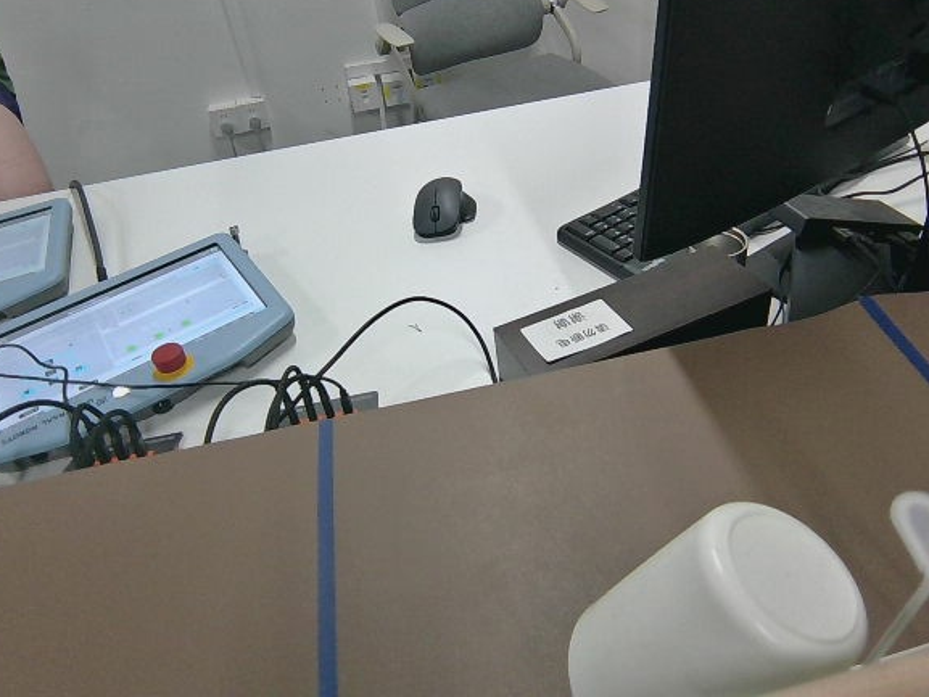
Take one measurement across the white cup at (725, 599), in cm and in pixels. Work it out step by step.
Physical size ~ 8.6 cm
Edges: (599, 599), (862, 599)
Apparent size = 862 - 599 = 263 px
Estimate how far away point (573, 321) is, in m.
0.63
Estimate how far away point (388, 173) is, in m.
1.02
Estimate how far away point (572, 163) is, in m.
0.98
